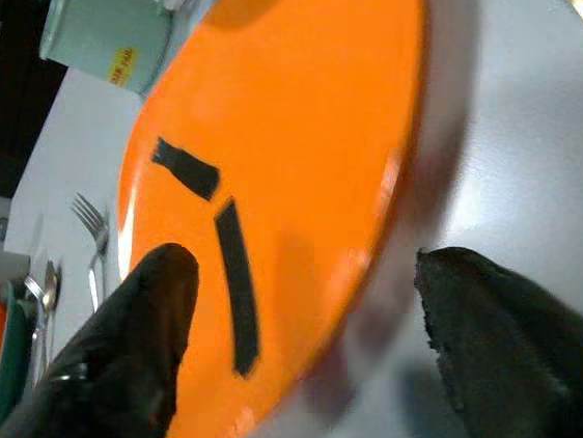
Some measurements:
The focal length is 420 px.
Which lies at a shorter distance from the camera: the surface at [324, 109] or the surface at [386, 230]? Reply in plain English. The surface at [386, 230], I think.
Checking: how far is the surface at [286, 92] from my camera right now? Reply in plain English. I'd estimate 180 mm.
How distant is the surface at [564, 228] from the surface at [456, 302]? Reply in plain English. I get 33 mm.
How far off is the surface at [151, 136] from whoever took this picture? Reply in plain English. I'd estimate 289 mm.
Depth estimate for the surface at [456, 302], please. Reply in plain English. Its depth is about 82 mm.
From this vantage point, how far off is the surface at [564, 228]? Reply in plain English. It's roughly 93 mm from the lens.
